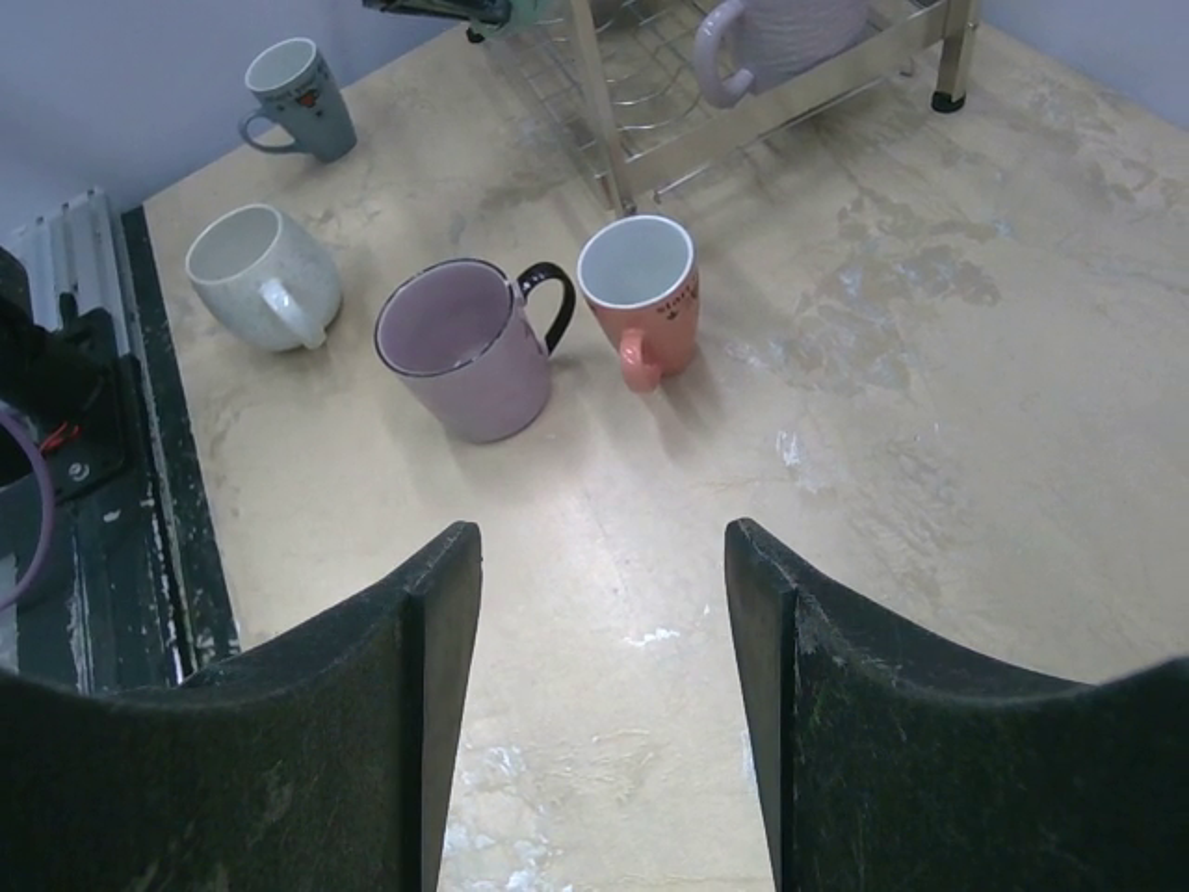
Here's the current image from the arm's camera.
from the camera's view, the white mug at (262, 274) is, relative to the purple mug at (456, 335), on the left.
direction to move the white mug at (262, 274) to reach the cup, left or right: right
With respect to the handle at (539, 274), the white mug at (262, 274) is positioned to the left in the frame.
